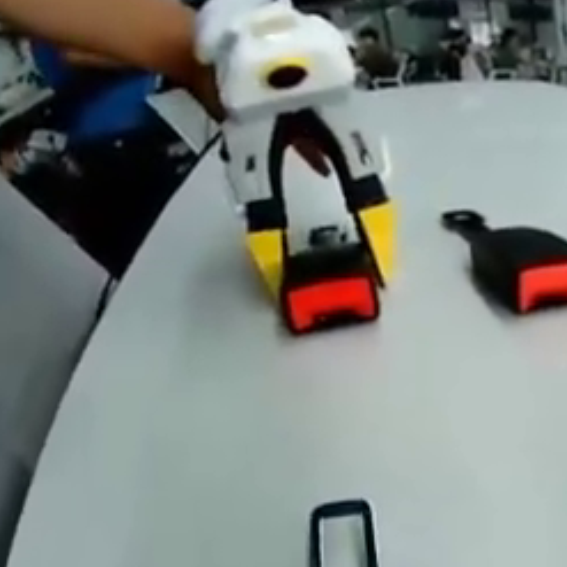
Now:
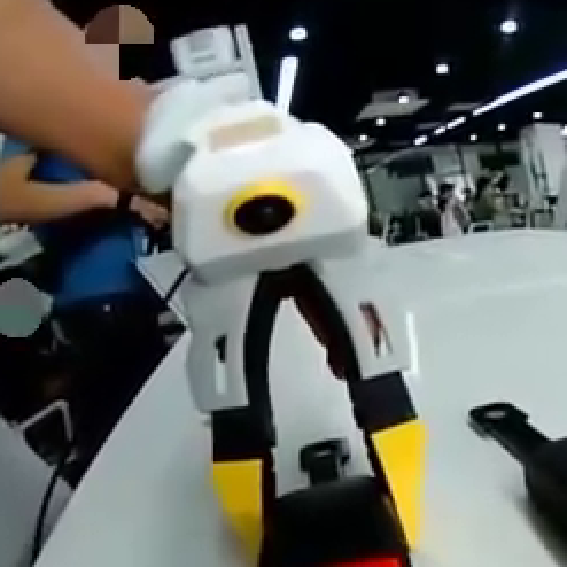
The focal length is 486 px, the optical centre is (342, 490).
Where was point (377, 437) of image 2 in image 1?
[363, 214]
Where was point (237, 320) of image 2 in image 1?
[263, 144]
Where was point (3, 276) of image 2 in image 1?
[8, 128]
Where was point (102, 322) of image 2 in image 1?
[114, 155]
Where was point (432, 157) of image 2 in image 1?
[458, 2]
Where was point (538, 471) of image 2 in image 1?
[480, 249]
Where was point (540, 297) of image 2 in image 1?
[531, 140]
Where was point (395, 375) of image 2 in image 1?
[374, 176]
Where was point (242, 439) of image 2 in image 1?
[267, 219]
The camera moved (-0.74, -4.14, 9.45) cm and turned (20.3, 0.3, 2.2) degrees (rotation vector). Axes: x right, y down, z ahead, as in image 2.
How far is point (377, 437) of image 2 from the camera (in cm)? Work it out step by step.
Match in image 1: (363, 214)
Lens distortion: too large to triangulate
Estimated depth ≈ 18.7 cm
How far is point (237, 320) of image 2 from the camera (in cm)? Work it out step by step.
Match in image 1: (263, 144)
Lens distortion: too large to triangulate
Estimated depth ≈ 19.2 cm
